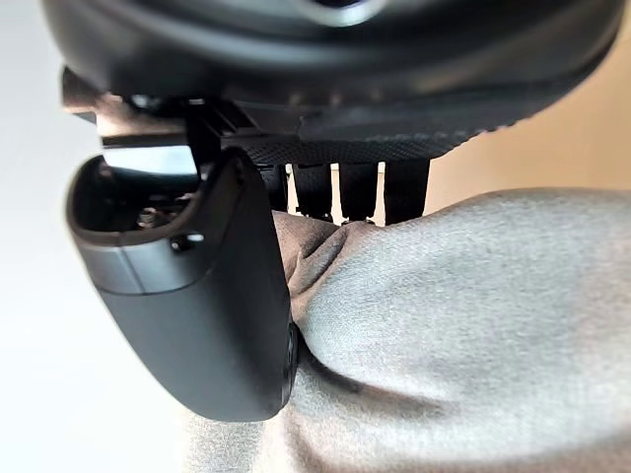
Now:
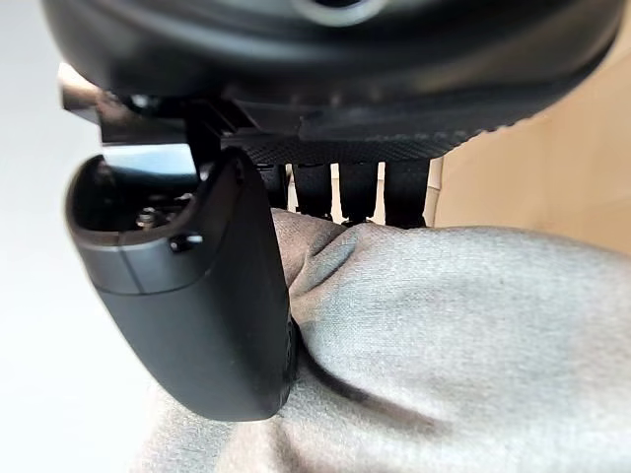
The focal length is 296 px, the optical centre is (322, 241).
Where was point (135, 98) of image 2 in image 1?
on the gripper
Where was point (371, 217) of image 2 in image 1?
on the gripper
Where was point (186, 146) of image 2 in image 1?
on the gripper
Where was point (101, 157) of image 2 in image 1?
on the gripper
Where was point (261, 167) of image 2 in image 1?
on the gripper
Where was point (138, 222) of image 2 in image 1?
on the gripper
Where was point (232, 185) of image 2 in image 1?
on the gripper
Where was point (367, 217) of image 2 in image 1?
on the gripper
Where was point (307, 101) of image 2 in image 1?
on the gripper
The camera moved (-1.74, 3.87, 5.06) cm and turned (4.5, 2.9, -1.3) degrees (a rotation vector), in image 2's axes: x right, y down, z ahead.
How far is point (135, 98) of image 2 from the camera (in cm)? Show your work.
Same point in image 1: it moves with the camera, so can't triangulate
Depth by eye ≈ 4.9 cm
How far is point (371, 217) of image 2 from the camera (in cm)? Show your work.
Same point in image 1: it moves with the camera, so can't triangulate
Depth by eye ≈ 13.4 cm
